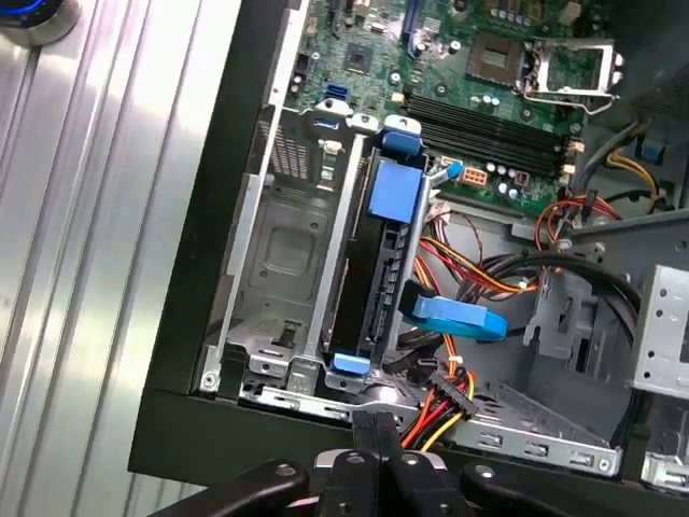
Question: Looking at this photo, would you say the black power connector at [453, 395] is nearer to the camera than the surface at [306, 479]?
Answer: no

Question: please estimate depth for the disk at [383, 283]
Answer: around 8.0 in

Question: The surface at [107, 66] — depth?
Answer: around 13.6 in

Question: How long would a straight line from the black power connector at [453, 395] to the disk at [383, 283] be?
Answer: around 2.3 in

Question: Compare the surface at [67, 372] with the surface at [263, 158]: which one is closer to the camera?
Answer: the surface at [263, 158]

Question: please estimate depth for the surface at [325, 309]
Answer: around 7.8 in

